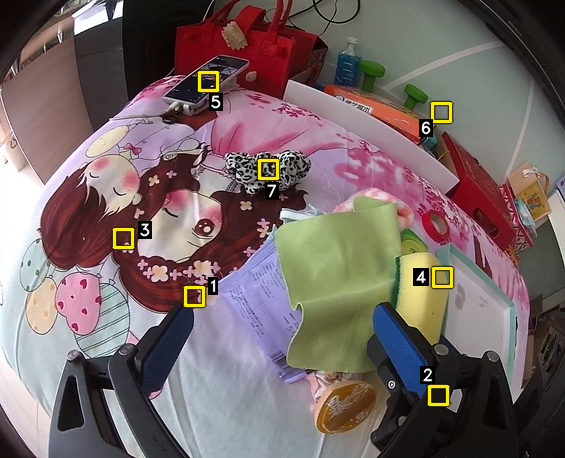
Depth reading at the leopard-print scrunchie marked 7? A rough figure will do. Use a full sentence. From the viewpoint of this photo, the leopard-print scrunchie marked 7 is 219 millimeters away.
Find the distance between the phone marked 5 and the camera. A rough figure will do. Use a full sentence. The camera sees the phone marked 5 at a depth of 266 millimeters.
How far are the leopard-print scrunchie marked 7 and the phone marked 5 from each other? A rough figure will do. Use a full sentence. The direct distance between the leopard-print scrunchie marked 7 and the phone marked 5 works out to 218 millimeters.
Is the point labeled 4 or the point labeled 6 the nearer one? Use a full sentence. Comparing how far the point labeled 4 and the point labeled 6 are from the camera, the nearer is the point labeled 4.
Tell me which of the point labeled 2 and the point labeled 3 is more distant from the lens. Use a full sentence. Comparing the point labeled 3 and the point labeled 2, the more distant object is the point labeled 3.
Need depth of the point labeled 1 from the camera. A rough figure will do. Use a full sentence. The camera's distance to the point labeled 1 comes out to 165 millimeters.
